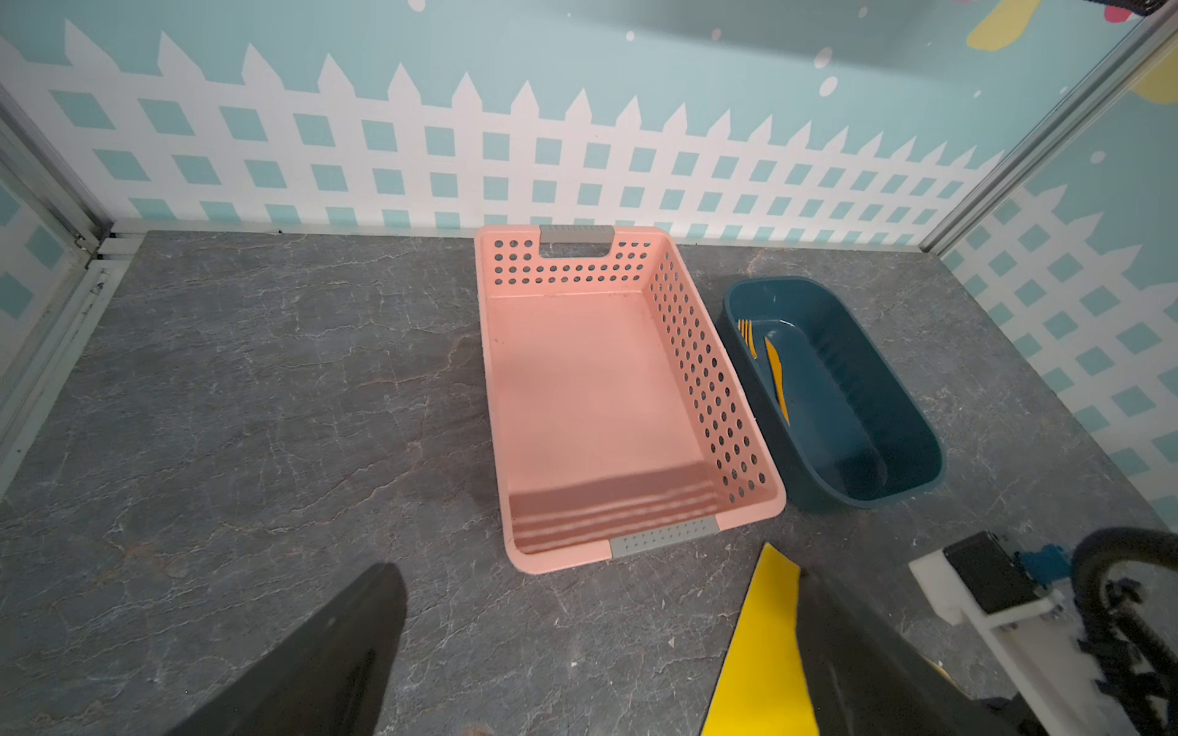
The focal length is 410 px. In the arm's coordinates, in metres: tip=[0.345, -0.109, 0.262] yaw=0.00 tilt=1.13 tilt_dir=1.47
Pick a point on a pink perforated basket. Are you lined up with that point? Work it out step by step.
Pink perforated basket: pixel (701, 381)
Spot straight below the gripper: (520, 660)
Error right in the image ≈ 0.151 m
Error up in the image ≈ 0.207 m
Image right, in the arm's axes = (cos(yaw), sin(yaw)) = (cos(0.00), sin(0.00)) = (1.000, 0.000)
Image up, in the arm's axes = (-sin(yaw), cos(yaw)) = (0.000, 1.000)
Move = error right * image right + error up * image up = 0.151 * (1.000, 0.000) + 0.207 * (0.000, 1.000) = (0.151, 0.207) m
Target = tip + move = (0.345, -0.109) + (0.151, 0.207) = (0.496, 0.098) m
Length of the move = sqrt(0.151^2 + 0.207^2) = 0.256 m
Lined up (within 0.02 m)? 0.256 >= 0.02, so no
